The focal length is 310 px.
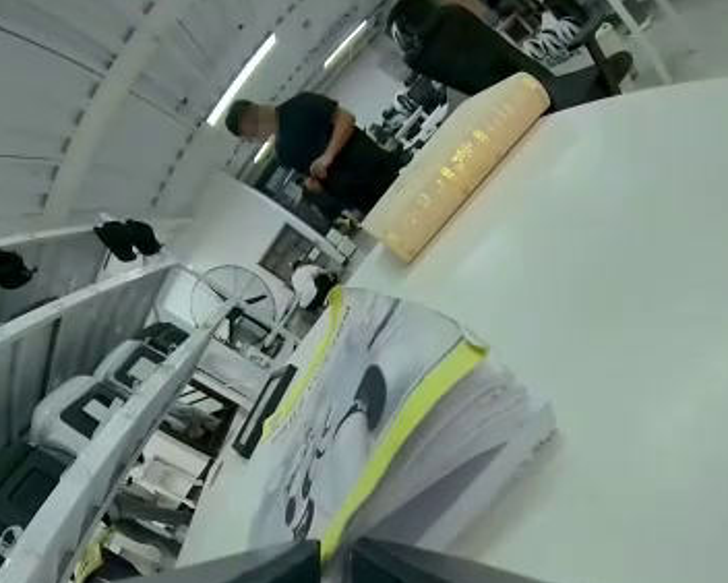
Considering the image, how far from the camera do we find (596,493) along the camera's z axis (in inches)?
2.55

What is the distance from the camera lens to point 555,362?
109mm

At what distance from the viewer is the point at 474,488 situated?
0.312ft

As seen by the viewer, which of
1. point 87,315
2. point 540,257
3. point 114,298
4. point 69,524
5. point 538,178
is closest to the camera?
point 540,257

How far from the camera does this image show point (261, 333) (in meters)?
2.744

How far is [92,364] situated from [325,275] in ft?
11.824

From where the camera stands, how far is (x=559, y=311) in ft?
0.412

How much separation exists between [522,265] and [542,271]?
0.018 metres

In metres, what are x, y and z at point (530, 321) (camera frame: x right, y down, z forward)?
(0.075, 0.010, 0.136)

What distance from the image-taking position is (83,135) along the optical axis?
1.944 metres

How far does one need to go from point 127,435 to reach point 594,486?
2.804ft

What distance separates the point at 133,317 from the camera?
1.419m

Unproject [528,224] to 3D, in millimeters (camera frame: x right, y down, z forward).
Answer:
(101, -45, 192)

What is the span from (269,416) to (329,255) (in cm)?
510.3

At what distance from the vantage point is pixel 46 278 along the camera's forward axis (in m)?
1.085

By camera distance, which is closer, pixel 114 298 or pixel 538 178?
pixel 538 178

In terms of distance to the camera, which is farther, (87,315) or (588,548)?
(87,315)

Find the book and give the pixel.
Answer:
(377, 408)
